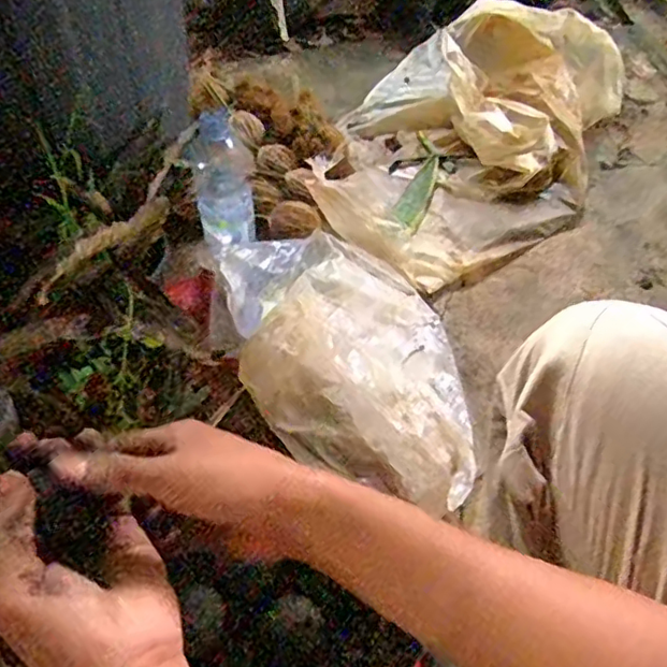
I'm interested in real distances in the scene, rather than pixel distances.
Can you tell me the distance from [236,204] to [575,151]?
1.788 ft

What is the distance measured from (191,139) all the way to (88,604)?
0.593m

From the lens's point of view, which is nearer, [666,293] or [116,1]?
[116,1]

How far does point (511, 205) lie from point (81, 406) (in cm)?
64.5

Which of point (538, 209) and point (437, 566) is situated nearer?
point (437, 566)

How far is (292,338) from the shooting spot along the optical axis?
59.6cm

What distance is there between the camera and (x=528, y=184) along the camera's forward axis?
934 mm

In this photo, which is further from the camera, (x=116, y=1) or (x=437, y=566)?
(x=116, y=1)

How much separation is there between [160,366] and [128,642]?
430mm

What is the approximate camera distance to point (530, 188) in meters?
0.933

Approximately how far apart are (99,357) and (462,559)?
0.467 metres

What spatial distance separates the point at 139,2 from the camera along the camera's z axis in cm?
71.7

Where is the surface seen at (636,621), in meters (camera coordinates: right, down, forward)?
(0.147, 0.138, 0.313)

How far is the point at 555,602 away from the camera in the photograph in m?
0.320

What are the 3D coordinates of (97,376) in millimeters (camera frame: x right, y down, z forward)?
(-236, 40, 674)

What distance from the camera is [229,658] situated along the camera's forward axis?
59.3cm

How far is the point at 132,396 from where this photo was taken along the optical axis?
2.268ft

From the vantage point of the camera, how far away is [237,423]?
75.0 centimetres

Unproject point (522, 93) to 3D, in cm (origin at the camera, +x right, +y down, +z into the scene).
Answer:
(31.1, -39.5, 98.8)

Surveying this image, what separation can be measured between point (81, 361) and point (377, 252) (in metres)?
0.402

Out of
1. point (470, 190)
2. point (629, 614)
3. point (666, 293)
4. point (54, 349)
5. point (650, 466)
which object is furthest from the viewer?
point (470, 190)

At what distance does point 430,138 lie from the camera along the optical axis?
1020 mm

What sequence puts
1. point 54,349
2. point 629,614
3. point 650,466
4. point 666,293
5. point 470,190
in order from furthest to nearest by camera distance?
1. point 470,190
2. point 666,293
3. point 54,349
4. point 650,466
5. point 629,614
